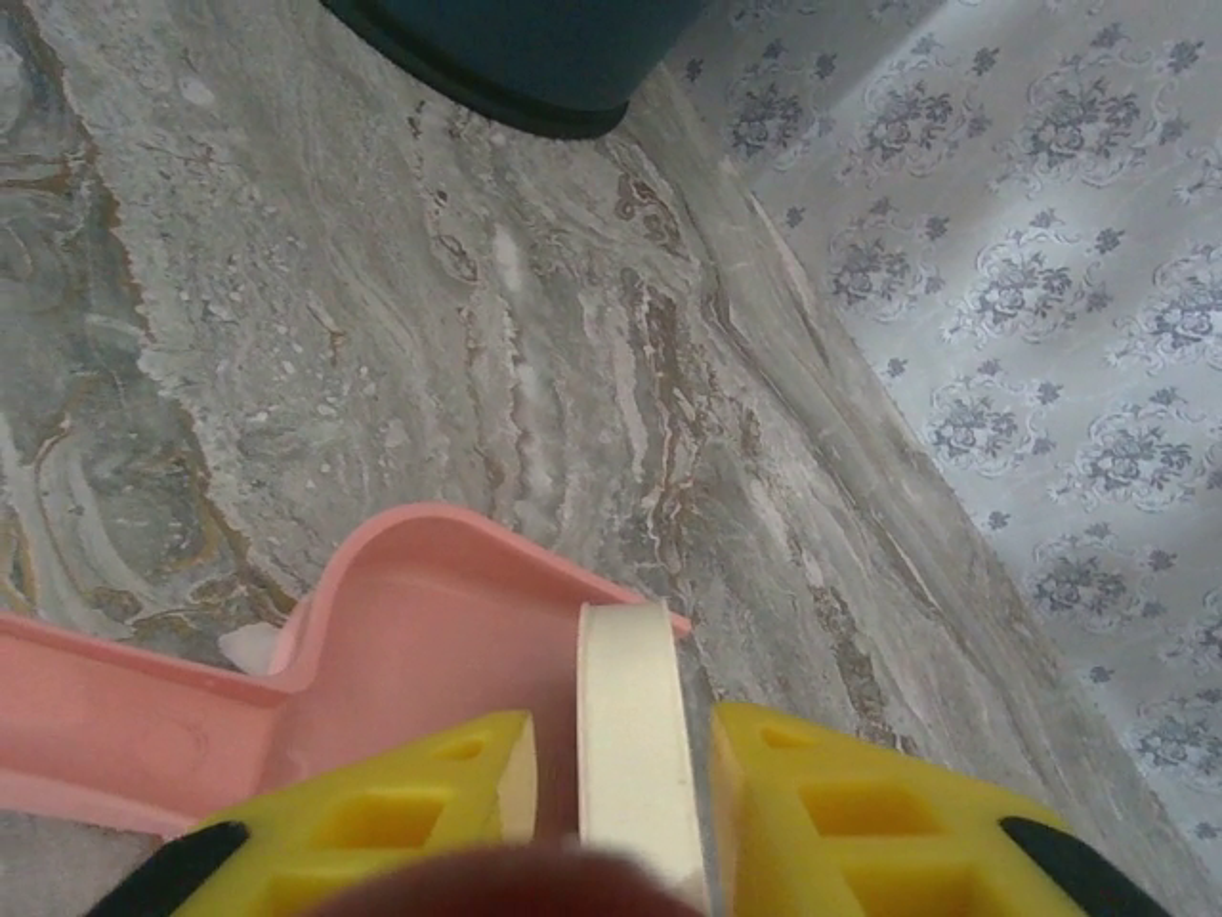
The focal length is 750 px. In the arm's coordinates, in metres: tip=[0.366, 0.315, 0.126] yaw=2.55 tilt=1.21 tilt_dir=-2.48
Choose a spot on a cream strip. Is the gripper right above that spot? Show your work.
Cream strip: pixel (627, 669)
Spot straight below the gripper: (621, 741)
Error right in the image ~ 0.000 m
Error up in the image ~ 0.009 m
Image right, in the arm's axes = (cos(yaw), sin(yaw)) = (cos(2.55), sin(2.55)) = (-0.830, 0.558)
Image up, in the arm's axes = (-sin(yaw), cos(yaw)) = (-0.558, -0.830)
Move = error right * image right + error up * image up = 0.000 * (-0.830, 0.558) + 0.009 * (-0.558, -0.830) = (-0.005, -0.007) m
New position = tip + move = (0.366, 0.315) + (-0.005, -0.007) = (0.361, 0.308) m
Length of the move = sqrt((-0.005)**2 + (-0.007)**2) = 0.009 m
Lined up (within 0.02 m)? 0.009 < 0.02, so yes
